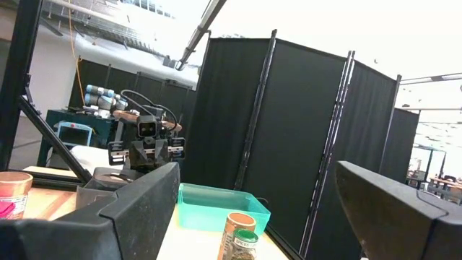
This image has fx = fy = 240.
the green-lidded spice jar forward offset from the fingertips along the gripper's axis: 195 millimetres
Image vertical correction to aim the gripper at the green-lidded spice jar: down
